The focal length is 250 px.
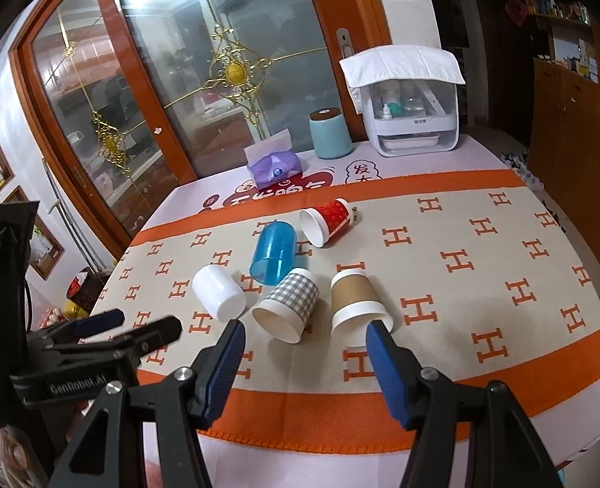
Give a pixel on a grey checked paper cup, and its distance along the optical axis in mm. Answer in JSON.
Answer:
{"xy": [288, 306], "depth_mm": 298}

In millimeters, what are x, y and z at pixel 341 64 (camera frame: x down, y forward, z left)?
(-430, 481, -96)

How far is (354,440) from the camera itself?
20.9cm

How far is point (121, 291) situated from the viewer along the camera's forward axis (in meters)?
0.536

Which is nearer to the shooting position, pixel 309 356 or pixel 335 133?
pixel 309 356

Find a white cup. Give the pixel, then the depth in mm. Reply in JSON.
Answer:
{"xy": [218, 291], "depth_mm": 362}

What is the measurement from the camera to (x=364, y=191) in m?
0.534

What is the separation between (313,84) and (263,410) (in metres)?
0.831

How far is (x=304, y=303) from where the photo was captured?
31.4 cm

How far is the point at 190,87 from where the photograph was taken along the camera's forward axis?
679 mm

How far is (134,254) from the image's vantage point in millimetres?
647

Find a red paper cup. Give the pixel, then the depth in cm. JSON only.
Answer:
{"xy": [326, 221], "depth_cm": 41.2}

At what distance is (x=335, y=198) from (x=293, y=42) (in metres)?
0.524

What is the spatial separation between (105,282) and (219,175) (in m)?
1.207

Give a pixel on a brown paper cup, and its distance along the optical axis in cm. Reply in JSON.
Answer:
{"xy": [358, 305], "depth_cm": 26.9}

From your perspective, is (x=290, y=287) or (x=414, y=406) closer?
(x=414, y=406)

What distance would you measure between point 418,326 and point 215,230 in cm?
48.9

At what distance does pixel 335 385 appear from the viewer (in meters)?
0.267

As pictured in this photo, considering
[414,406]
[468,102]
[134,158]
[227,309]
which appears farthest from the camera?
[468,102]

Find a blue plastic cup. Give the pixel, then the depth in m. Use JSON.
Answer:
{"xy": [274, 253], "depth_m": 0.383}

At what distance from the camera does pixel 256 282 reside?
0.430 m

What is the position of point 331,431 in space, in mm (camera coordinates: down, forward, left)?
(211, 225, -34)
